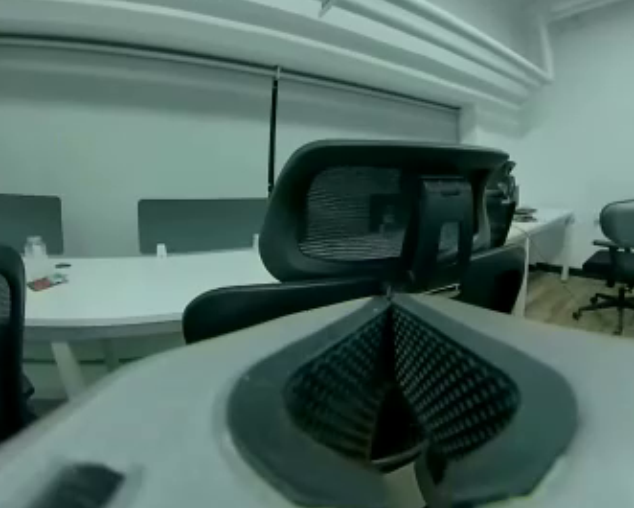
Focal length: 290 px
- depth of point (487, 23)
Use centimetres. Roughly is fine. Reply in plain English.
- Relative to the camera, point (487, 23) sits at a depth of 175 cm.
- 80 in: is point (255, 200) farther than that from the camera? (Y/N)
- N
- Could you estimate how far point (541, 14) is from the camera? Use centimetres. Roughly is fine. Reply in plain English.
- Along the camera's viewing axis, point (541, 14) is 159 cm out.
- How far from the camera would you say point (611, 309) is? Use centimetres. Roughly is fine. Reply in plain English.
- The distance from the camera to point (611, 309) is 170 cm.
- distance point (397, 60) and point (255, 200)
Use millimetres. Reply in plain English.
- The distance of point (397, 60) from point (255, 200) is about 1352 mm.
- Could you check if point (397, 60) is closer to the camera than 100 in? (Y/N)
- Y
